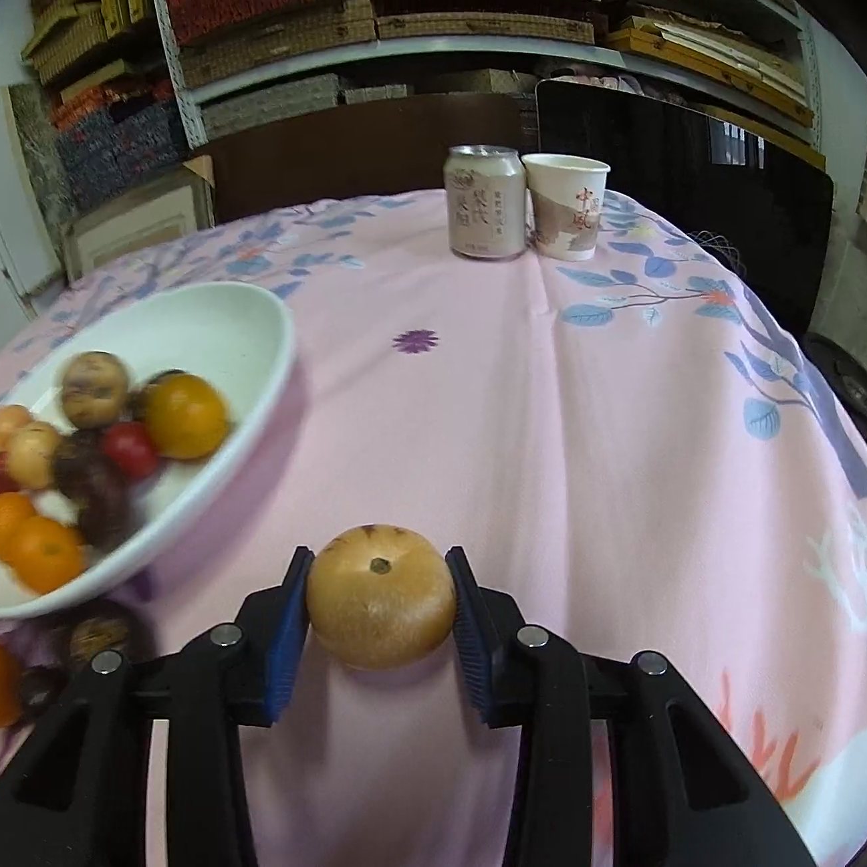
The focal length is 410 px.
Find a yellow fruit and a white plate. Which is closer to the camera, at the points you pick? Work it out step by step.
Yellow fruit: at (380, 584), depth ≈ 9.4 cm
White plate: at (228, 334), depth ≈ 23.9 cm
Comparison: 9.4 < 23.9
Closer to the camera: yellow fruit
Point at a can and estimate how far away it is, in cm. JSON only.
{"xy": [484, 177], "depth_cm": 24.3}
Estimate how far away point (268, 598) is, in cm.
8.9
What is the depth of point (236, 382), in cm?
21.1
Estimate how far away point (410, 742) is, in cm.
9.8
